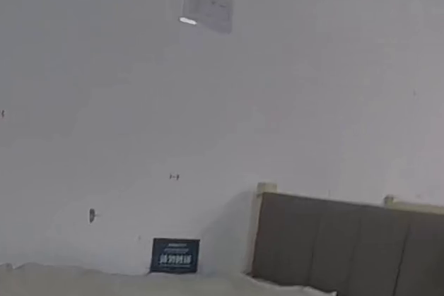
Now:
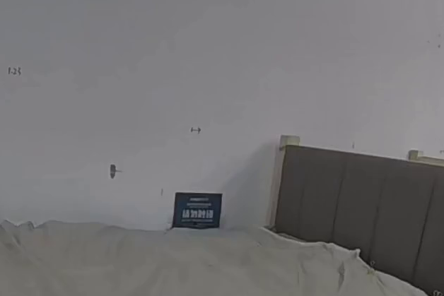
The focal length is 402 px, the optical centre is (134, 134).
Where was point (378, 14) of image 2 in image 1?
[354, 64]
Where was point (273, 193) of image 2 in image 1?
[251, 239]
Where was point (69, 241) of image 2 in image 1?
[48, 284]
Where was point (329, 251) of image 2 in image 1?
[305, 295]
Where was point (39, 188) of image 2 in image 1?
[18, 230]
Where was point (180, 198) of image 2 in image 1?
[158, 243]
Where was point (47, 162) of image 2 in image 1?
[26, 205]
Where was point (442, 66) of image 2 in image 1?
[417, 113]
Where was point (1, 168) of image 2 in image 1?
out of view
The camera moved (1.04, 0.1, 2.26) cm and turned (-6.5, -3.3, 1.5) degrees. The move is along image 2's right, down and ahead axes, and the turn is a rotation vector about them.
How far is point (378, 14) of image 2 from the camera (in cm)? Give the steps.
In image 1: (354, 64)
Lens distortion: too large to triangulate
Estimated depth ≈ 154.2 cm
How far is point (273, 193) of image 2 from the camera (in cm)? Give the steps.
In image 1: (251, 239)
Lens distortion: too large to triangulate
Estimated depth ≈ 135.7 cm
